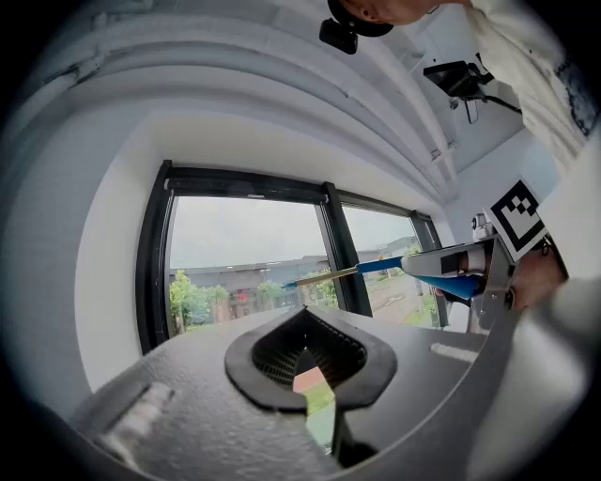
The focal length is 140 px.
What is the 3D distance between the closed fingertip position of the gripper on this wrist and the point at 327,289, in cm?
72.7

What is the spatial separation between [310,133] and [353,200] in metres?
0.676

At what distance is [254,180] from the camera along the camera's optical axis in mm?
688

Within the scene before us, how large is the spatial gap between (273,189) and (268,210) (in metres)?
0.136

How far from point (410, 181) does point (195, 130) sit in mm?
1637

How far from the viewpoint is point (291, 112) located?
506 mm

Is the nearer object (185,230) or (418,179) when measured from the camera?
(185,230)

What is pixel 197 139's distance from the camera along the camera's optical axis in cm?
43.0

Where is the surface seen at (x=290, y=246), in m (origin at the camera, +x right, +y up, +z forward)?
(-0.064, -0.048, 0.763)

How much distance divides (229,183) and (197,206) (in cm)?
20.1

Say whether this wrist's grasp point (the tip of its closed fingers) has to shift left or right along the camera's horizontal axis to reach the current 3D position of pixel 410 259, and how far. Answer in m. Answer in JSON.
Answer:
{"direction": "right", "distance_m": 0.141}

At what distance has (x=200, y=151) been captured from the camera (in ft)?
1.596

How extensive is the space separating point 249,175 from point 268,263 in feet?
1.534

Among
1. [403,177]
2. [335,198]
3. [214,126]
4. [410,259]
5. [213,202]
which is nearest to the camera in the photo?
[410,259]

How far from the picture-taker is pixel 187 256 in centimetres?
51.0

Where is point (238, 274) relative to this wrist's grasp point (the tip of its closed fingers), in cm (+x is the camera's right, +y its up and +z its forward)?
(-29.4, -11.4, 48.8)

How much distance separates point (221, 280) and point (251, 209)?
38.5 cm

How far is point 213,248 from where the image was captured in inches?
22.74

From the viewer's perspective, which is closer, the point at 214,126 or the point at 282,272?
the point at 214,126

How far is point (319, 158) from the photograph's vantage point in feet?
2.257

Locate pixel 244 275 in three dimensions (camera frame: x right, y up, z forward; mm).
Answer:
(-263, -174, 609)

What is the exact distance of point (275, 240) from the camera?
0.733 metres

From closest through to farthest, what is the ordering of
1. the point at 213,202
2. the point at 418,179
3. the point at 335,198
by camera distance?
the point at 213,202
the point at 335,198
the point at 418,179

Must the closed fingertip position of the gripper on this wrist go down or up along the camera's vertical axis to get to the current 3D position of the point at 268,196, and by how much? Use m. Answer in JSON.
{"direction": "up", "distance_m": 0.255}

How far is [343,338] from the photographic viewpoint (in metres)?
0.067

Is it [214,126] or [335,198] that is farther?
[335,198]

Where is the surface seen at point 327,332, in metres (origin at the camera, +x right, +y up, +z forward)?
(0.015, -0.059, 0.078)
